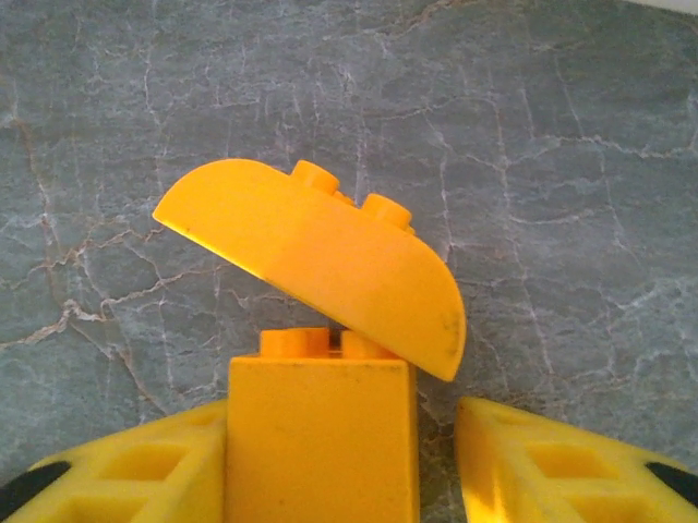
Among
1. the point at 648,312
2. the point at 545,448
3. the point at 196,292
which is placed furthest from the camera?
the point at 196,292

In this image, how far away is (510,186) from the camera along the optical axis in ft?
0.331

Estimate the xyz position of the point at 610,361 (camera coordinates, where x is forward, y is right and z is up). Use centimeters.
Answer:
(9.2, 5.6, -2.2)

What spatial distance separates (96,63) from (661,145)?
15.6 centimetres

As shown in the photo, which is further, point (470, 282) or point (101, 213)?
point (101, 213)

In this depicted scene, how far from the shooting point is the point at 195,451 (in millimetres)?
67

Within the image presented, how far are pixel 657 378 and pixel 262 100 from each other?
11.6 cm

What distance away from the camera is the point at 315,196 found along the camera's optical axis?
7.8 cm

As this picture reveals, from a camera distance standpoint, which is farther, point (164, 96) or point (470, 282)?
point (164, 96)

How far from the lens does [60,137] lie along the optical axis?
0.128 meters

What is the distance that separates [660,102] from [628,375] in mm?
62

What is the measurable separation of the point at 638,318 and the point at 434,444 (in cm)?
5.3

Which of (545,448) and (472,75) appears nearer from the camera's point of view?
(545,448)

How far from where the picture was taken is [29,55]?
13.5cm

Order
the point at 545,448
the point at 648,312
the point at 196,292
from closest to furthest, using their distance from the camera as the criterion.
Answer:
the point at 545,448 → the point at 648,312 → the point at 196,292

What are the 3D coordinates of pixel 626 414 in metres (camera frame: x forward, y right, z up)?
(0.090, 0.058, -0.033)

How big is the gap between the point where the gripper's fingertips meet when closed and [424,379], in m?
0.018

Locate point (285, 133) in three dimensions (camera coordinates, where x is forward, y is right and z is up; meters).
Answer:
(0.114, -0.018, 0.033)

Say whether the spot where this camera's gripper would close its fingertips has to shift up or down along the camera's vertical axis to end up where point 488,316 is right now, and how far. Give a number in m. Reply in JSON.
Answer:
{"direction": "up", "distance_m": 0.022}

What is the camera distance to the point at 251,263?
0.252 feet

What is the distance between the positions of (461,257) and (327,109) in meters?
0.052

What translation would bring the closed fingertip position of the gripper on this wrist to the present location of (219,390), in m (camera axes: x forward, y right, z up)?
(0.015, -0.034, 0.001)

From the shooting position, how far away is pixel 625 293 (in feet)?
0.305

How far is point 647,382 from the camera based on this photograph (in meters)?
0.090

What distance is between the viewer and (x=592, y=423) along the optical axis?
0.091 metres

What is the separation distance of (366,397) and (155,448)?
0.036 meters

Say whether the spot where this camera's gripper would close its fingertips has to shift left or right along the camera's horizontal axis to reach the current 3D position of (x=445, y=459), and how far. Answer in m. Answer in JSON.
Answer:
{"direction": "right", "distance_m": 0.020}
